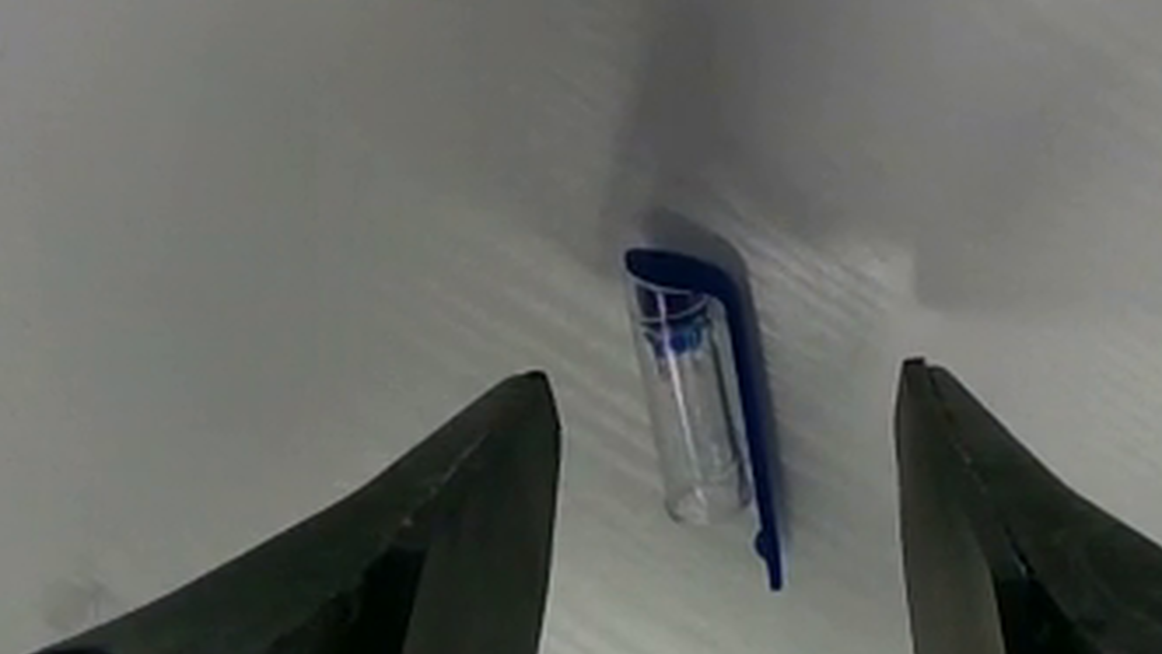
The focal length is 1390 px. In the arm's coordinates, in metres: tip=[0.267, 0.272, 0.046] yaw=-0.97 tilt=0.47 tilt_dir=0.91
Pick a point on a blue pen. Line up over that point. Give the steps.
Blue pen: at (691, 320)
Going straight down, the gripper lands at: (752, 315)
Gap right in the image ~ -0.006 m
Gap up in the image ~ 0.000 m
Image right, in the arm's axes = (cos(yaw), sin(yaw)) = (cos(-0.97), sin(-0.97)) = (0.565, -0.825)
Image up, in the arm's axes = (-sin(yaw), cos(yaw)) = (0.825, 0.565)
Move = gap right * image right + gap up * image up = -0.006 * (0.565, -0.825) + 0.000 * (0.825, 0.565) = (-0.003, 0.005) m
Goal = tip + move = (0.267, 0.272) + (-0.003, 0.005) = (0.264, 0.277) m
Distance to move = sqrt((-0.003)**2 + 0.005**2) = 0.006 m
Already lined up (within 0.02 m)? 0.006 < 0.02, so yes
